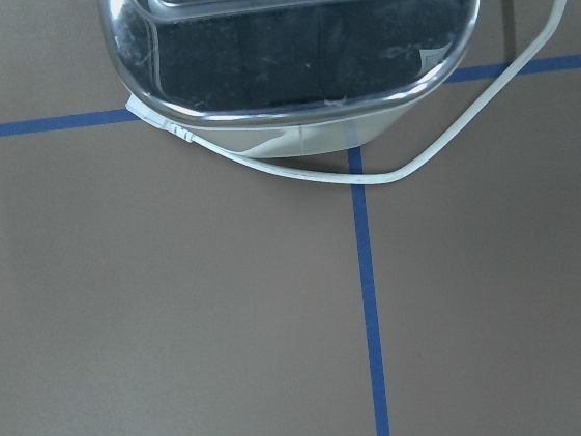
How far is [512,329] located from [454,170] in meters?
0.131

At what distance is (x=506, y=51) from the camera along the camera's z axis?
365 mm

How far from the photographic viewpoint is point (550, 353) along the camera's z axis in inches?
14.65

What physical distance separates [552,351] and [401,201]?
16.4 centimetres

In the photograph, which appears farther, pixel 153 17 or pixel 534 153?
pixel 534 153

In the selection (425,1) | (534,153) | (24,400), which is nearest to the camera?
(425,1)

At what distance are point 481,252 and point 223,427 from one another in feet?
0.808

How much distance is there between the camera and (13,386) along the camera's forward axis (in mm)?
393

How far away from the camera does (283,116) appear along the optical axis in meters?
0.194

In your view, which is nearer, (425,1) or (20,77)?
(425,1)

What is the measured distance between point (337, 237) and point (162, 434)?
8.42 inches

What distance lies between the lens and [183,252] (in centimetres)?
38.2

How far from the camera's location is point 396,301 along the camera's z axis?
1.234ft

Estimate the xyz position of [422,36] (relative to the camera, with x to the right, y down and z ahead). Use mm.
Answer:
(51, -70, 186)

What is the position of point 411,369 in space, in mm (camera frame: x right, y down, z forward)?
(95, 118, 378)

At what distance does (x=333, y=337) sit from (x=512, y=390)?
14.3 cm

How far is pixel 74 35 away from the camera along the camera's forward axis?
14.89 inches

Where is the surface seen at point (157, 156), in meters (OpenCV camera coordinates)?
(-0.105, -0.049, 0.380)

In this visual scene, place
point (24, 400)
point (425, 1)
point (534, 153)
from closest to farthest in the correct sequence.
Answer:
1. point (425, 1)
2. point (534, 153)
3. point (24, 400)

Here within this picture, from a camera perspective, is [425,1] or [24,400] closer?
[425,1]

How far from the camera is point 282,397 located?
383mm

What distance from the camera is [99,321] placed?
1.270ft

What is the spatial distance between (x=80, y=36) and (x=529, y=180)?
36.7 cm
